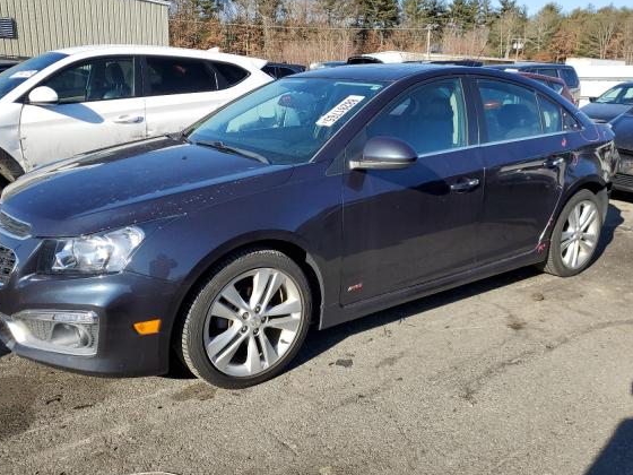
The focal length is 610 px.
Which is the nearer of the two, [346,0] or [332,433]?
[332,433]

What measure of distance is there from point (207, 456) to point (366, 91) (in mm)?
2287

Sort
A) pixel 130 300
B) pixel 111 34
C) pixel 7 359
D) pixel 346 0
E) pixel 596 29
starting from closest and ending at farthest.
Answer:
pixel 130 300, pixel 7 359, pixel 111 34, pixel 346 0, pixel 596 29

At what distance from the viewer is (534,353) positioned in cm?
366

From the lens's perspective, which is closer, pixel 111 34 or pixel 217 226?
pixel 217 226

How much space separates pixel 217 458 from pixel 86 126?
4.32m

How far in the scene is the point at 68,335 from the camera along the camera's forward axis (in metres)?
2.77

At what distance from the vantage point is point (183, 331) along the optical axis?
2.89 m

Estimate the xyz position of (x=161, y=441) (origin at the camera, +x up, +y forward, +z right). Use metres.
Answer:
(-0.91, 2.69, -0.69)

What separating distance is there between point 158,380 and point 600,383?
2376mm

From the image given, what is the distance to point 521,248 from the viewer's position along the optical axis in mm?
4416

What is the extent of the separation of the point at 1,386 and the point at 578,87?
49.4 feet

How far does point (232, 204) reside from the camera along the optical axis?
116 inches

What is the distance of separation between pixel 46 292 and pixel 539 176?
3.32m

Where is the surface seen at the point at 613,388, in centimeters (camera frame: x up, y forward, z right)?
(-81, 328, 159)

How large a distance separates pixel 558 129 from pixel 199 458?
11.8 ft

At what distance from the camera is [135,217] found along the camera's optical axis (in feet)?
9.03

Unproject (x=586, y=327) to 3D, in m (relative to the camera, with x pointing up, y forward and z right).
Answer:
(-0.60, 4.05, 1.79)

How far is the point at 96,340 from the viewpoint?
2719mm

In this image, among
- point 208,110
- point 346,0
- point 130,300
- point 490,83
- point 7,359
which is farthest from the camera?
point 346,0

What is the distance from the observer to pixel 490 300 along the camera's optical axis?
175 inches

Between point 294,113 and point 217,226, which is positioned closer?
point 217,226

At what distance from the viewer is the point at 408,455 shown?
2.66 m
